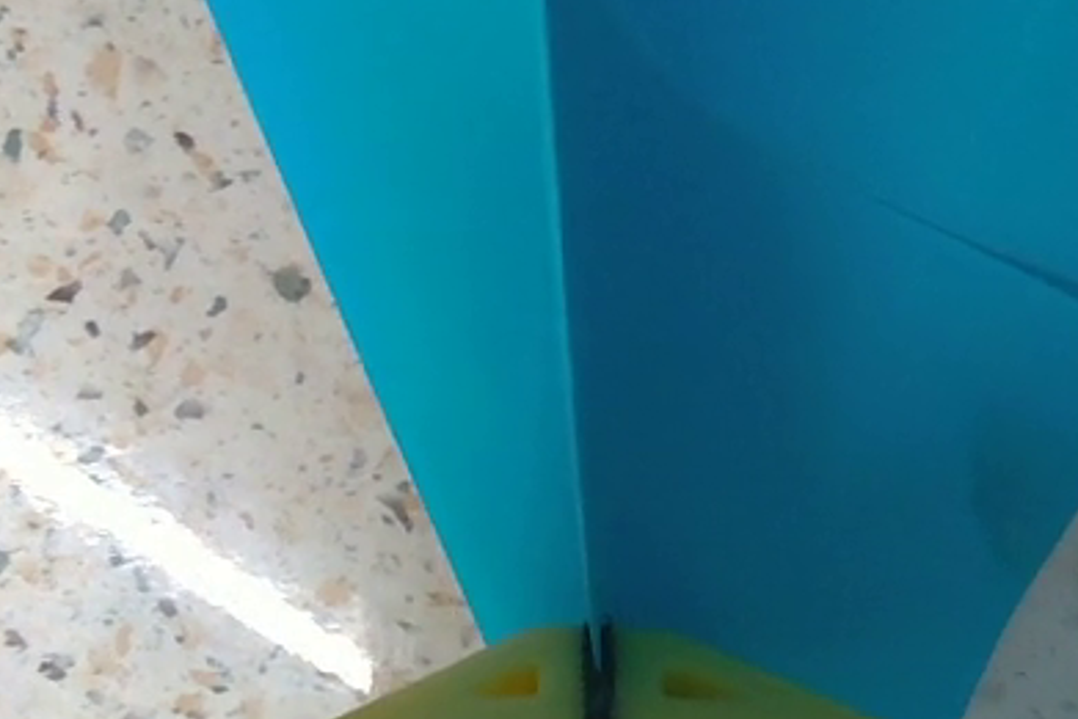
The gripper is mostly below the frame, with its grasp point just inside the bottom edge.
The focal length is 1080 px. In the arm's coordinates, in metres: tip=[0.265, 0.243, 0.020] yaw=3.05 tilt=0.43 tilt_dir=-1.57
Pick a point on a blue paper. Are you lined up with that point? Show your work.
Blue paper: at (745, 12)
Spot straight below the gripper: (609, 640)
Gap right in the image ≈ 0.014 m
Gap up in the image ≈ 0.059 m
Image right, in the arm's axes = (cos(yaw), sin(yaw)) = (cos(3.05), sin(3.05)) = (-0.996, 0.091)
Image up, in the arm's axes = (-sin(yaw), cos(yaw)) = (-0.091, -0.996)
Move = gap right × image right + gap up × image up = 0.014 × (-0.996, 0.091) + 0.059 × (-0.091, -0.996) = (-0.019, -0.057) m
Target = tip + move = (0.265, 0.243) + (-0.019, -0.057) = (0.246, 0.186) m
Length of the move = √((-0.019)² + (-0.057)²) = 0.060 m
Lined up (within 0.02 m)? 0.060 ≥ 0.02, so no
